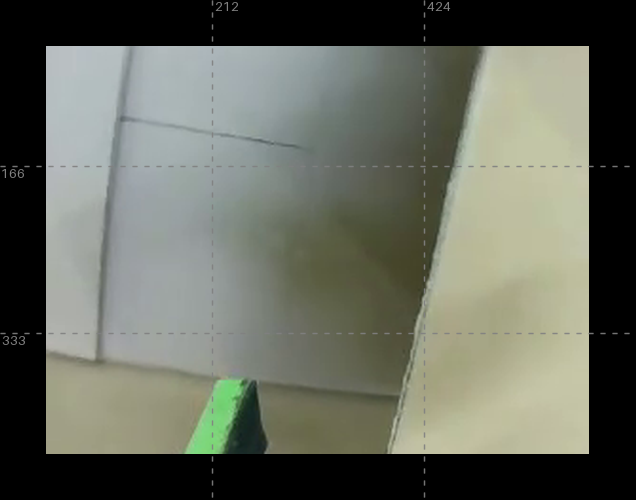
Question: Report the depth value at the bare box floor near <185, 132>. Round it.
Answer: 12 inches

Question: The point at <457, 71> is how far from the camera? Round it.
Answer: 12 inches

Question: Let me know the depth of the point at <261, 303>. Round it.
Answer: 13 inches

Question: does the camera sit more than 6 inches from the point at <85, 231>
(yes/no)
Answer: yes

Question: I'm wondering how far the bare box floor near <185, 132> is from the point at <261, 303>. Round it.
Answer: 4 inches

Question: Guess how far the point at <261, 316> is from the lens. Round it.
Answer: 13 inches

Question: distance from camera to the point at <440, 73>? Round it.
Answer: 12 inches

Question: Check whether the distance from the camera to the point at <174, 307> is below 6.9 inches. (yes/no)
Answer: no

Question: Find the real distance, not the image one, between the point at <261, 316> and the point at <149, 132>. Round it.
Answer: 4 inches

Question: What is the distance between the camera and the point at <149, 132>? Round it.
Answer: 12 inches

